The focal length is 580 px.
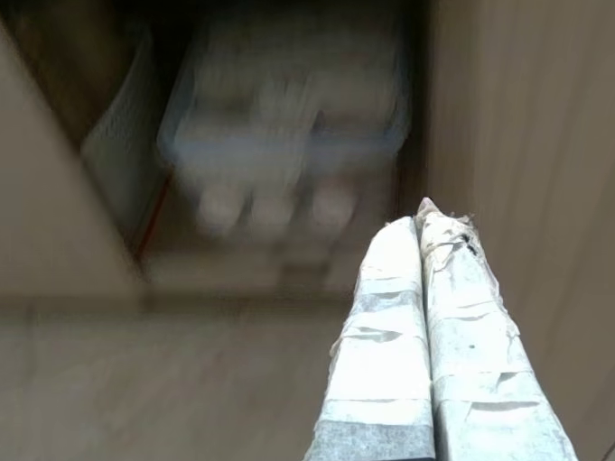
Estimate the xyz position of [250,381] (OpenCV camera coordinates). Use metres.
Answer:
(-0.080, 0.218, 0.836)

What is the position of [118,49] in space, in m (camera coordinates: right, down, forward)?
(-0.273, -0.265, 0.896)

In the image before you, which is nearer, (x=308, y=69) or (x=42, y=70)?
(x=42, y=70)

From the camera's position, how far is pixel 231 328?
35.72 inches

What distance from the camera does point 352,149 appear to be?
2.231 feet

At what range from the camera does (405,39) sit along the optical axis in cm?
85.0

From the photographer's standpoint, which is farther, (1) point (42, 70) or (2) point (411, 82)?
(2) point (411, 82)

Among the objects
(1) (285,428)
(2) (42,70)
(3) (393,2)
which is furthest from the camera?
(3) (393,2)

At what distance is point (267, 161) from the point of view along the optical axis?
0.71 meters

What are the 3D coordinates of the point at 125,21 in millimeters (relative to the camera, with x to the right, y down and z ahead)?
(-270, -314, 921)

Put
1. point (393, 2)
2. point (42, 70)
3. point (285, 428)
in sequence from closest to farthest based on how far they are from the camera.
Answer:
point (42, 70), point (285, 428), point (393, 2)

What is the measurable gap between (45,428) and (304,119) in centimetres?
55.5

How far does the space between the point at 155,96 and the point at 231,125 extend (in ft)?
0.94

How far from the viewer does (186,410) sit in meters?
0.82

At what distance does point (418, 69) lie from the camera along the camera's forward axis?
32.07 inches

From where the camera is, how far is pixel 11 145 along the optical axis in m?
0.68

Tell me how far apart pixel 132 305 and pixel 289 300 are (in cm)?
25.5

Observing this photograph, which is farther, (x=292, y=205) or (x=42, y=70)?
(x=292, y=205)

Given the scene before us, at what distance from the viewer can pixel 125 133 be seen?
88.0 centimetres

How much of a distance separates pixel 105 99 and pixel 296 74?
0.917 feet

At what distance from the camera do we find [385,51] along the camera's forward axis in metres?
0.84

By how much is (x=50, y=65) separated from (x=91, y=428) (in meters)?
0.48

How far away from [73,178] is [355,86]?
37.5 cm
